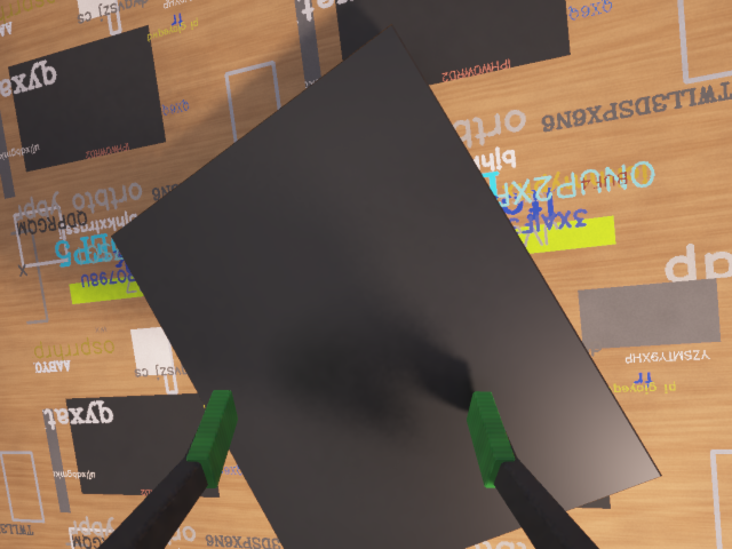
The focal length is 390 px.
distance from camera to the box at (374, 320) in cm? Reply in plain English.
Roughly 16.0 centimeters.
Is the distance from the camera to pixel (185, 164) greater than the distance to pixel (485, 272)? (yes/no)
Yes
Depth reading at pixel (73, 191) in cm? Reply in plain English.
I'd say 21.8 centimeters.
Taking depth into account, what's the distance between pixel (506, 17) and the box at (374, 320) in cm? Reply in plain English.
About 13.7 centimeters apart.
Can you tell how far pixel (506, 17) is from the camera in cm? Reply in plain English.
16.3 centimeters from the camera.
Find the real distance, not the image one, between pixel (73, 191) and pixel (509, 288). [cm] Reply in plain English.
Just about 23.4 centimeters.
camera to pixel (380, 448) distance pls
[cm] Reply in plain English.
Pixel (380, 448) sits about 16.5 centimeters away.
